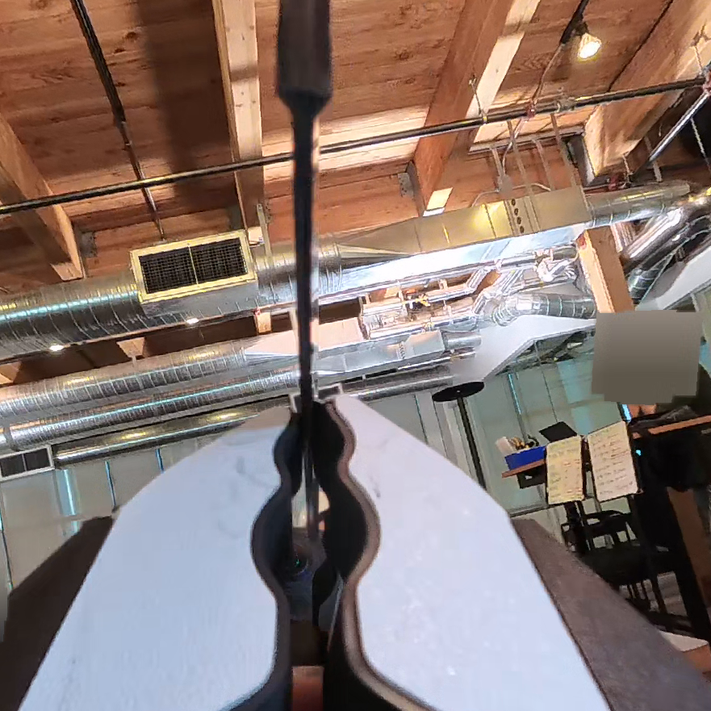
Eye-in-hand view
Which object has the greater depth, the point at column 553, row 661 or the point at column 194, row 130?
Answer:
The point at column 194, row 130
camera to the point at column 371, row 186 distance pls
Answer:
About 4.94 m
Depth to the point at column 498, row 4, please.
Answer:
About 3.28 m
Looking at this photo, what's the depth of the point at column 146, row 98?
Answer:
About 3.55 m
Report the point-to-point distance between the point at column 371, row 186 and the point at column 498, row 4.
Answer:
About 1.79 m
